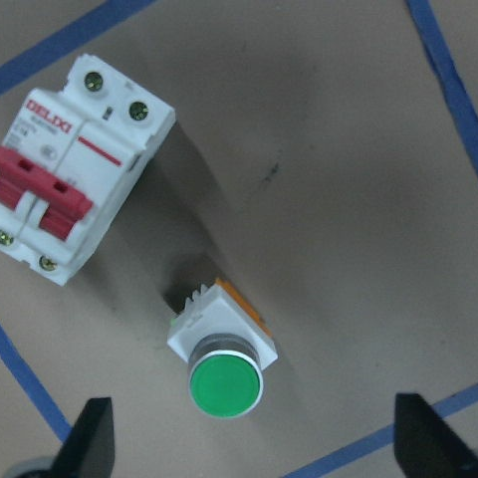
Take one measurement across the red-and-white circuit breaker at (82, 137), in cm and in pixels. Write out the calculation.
Physical size ≈ 7.6 cm
Edge pixels: (9, 255), (123, 74)
Apparent size = √((123 - 9)² + (255 - 74)²) = 214 px
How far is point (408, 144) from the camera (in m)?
0.20
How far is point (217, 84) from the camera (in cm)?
19.7
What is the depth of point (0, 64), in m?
0.20
